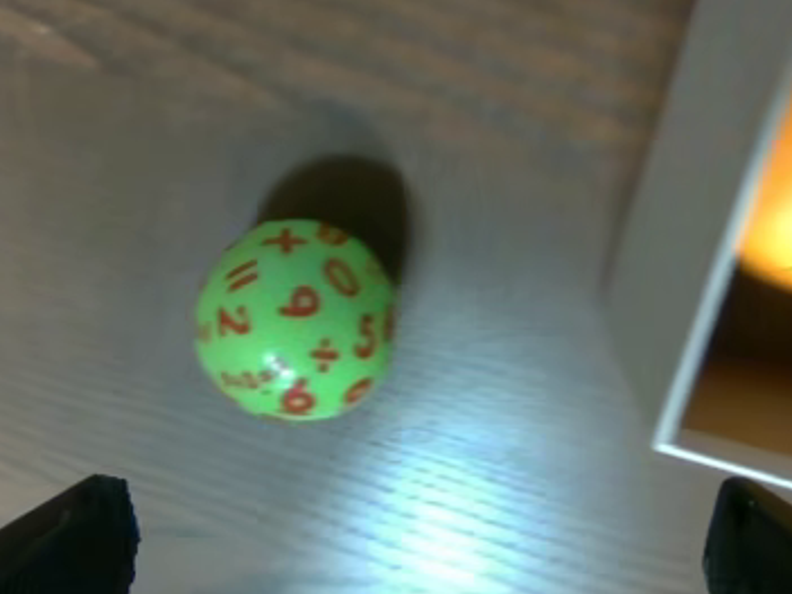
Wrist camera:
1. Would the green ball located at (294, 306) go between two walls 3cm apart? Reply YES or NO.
NO.
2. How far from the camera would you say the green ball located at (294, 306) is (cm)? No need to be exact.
21
